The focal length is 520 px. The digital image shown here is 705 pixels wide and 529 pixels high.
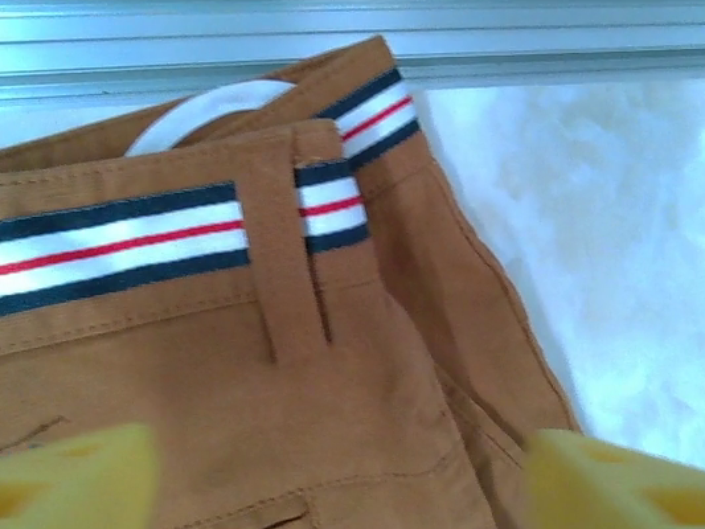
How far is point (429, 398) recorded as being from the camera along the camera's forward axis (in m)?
0.164

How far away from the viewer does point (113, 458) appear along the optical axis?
7.8cm

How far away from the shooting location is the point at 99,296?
0.134 meters

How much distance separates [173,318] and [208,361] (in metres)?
0.015

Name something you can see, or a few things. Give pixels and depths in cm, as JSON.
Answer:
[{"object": "navy-white-red striped waistband", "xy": [83, 251], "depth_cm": 13.2}]

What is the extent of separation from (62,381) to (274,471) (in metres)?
0.063

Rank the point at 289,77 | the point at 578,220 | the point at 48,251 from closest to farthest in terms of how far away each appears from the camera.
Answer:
1. the point at 48,251
2. the point at 289,77
3. the point at 578,220

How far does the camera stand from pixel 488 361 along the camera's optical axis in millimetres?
179

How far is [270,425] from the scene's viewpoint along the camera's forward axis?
148 millimetres

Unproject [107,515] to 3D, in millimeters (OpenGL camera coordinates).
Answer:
(-37, -38, -77)

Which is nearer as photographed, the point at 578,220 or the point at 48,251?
the point at 48,251

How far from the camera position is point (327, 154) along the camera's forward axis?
15.4 cm

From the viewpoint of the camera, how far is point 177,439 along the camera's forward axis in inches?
5.55

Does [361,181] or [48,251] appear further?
[361,181]

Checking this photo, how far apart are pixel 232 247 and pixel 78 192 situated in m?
0.042

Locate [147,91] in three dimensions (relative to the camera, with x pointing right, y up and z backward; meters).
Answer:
(-0.071, 0.060, -0.177)

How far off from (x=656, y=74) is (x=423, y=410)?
17.2 cm

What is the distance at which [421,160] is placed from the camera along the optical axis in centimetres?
16.8
